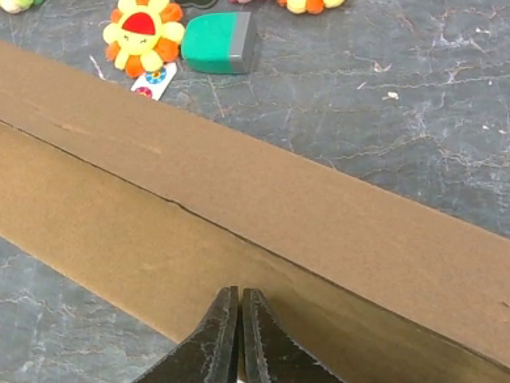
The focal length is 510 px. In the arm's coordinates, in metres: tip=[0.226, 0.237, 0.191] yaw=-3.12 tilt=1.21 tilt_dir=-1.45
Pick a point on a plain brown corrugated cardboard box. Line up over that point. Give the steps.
Plain brown corrugated cardboard box: pixel (458, 283)
Spot straight below the gripper: (319, 356)
Offset right in the image ≈ 0.057 m
Offset up in the image ≈ -0.002 m
Image right, in the arm's axes = (cos(yaw), sin(yaw)) = (cos(-3.12), sin(-3.12)) = (-1.000, -0.022)
Image up, in the arm's axes = (-sin(yaw), cos(yaw)) = (0.022, -1.000)
Move = offset right * image right + offset up * image up = 0.057 * (-1.000, -0.022) + (-0.002) * (0.022, -1.000) = (-0.057, 0.001) m
Goal = tip + move = (0.226, 0.237) + (-0.057, 0.001) = (0.169, 0.238) m
Length of the move = sqrt((-0.057)^2 + 0.001^2) = 0.057 m
Lined up before the move (within 0.02 m)? 0.057 >= 0.02, so no
